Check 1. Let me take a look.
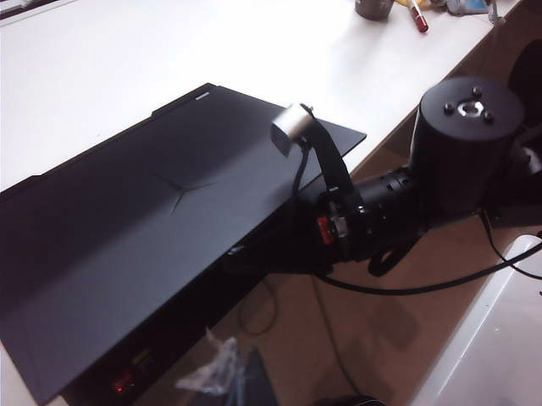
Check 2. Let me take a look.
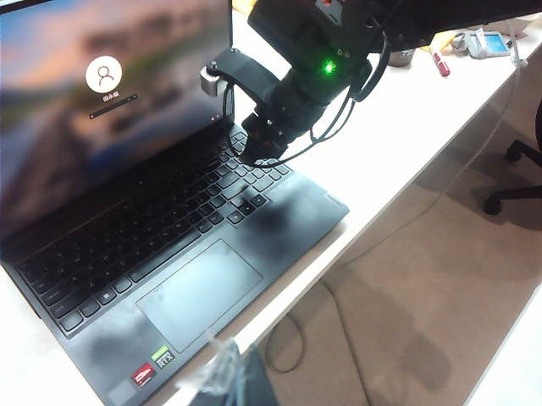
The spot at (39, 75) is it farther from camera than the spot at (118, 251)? No
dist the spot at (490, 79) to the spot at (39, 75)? ~81.3 centimeters
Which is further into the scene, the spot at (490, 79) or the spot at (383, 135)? The spot at (490, 79)
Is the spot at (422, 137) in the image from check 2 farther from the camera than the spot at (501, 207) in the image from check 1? Yes
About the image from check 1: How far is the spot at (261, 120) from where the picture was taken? ~44.6 centimeters
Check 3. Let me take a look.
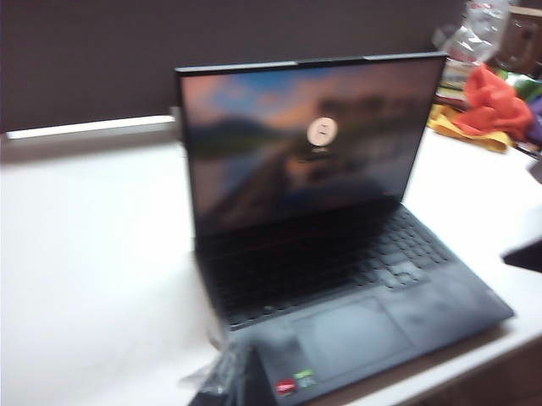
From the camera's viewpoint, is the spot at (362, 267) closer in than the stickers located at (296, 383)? No
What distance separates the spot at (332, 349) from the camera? ~42.7 centimeters
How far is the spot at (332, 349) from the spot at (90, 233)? ~38.3 centimeters
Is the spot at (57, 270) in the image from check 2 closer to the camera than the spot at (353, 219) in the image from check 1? No
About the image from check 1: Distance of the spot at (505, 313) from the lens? ~45.3 centimeters
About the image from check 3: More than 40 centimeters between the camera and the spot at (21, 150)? Yes
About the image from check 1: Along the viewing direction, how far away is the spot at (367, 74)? ~65.9 centimeters
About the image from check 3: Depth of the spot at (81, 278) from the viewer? ~50.0 centimeters
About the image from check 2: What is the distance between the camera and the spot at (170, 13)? ~41.4 centimeters
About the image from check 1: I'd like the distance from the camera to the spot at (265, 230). ~30.9 centimeters
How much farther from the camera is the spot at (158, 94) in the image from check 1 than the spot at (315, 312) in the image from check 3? 8.9 centimeters
